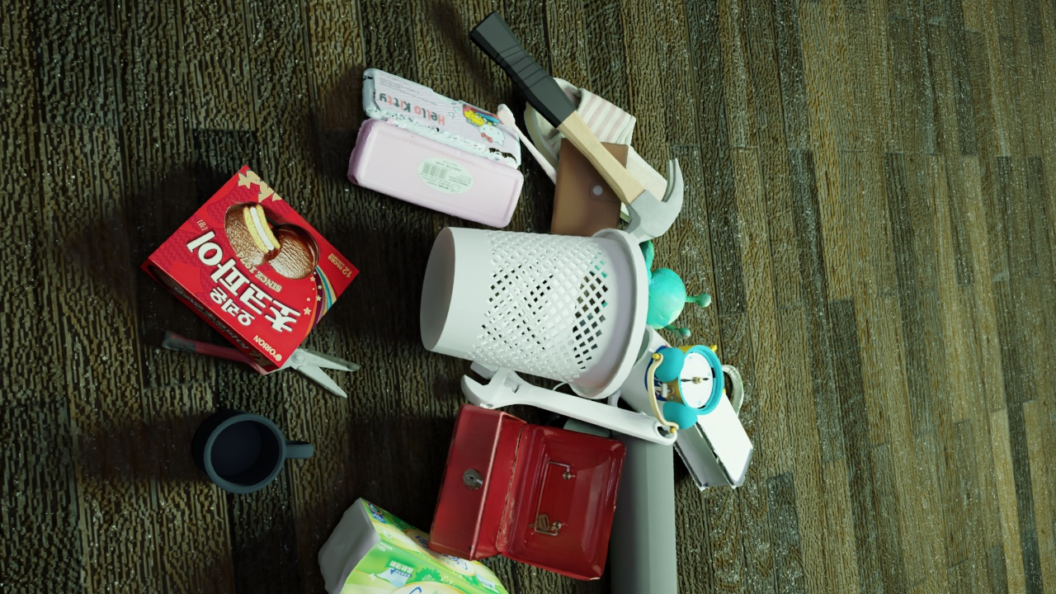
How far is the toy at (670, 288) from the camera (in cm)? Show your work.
Edge pixels: (639, 243), (707, 307)
Real span ~ 12.1 cm
Span in pixels = sqrt((707 - 639)**2 + (307 - 243)**2) = 93 px
Focal length ~ 760 px
Distance = focal length * real span / span in pixels = 760 * 12.1 / 93 = 98.9 cm
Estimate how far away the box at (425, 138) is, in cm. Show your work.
Edge pixels: (360, 126), (523, 179)
Real span ~ 19.4 cm
Span in pixels = sqrt((523 - 360)**2 + (179 - 126)**2) = 171 px
Distance = focal length * real span / span in pixels = 760 * 19.4 / 171 = 86.2 cm
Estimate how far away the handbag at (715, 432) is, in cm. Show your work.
Edge pixels: (722, 366), (741, 485)
Real span ~ 16.6 cm
Span in pixels = sqrt((741 - 722)**2 + (485 - 366)**2) = 121 px
Distance = focal length * real span / span in pixels = 760 * 16.6 / 121 = 104.3 cm
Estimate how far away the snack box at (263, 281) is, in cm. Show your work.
Edge pixels: (192, 214), (315, 325)
Real span ~ 16.2 cm
Span in pixels = sqrt((315 - 192)**2 + (325 - 214)**2) = 166 px
Distance = focal length * real span / span in pixels = 760 * 16.2 / 166 = 74.2 cm
